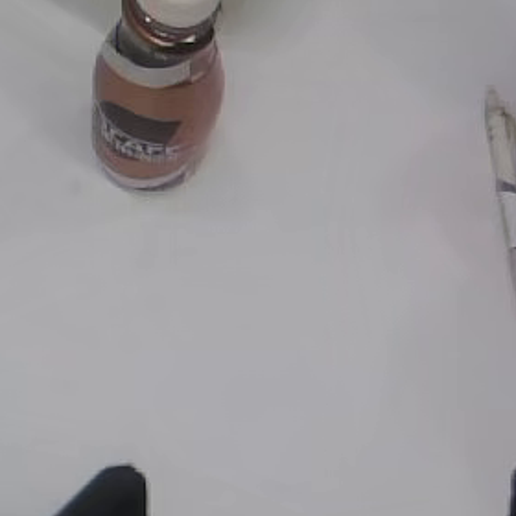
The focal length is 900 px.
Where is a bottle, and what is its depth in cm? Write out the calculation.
Position in the image: (157, 70)
Edges: (99, 55), (220, 61)
Span in pixels = √((220 - 99)² + (61 - 55)²) = 121 px
Real span ≈ 5.0 cm
Depth = focal length · real span / span in pixels = 900 · 5.0 / 121 = 37.2 cm
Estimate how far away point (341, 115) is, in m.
0.504
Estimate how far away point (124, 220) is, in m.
0.461
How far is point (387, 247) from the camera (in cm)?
49.2
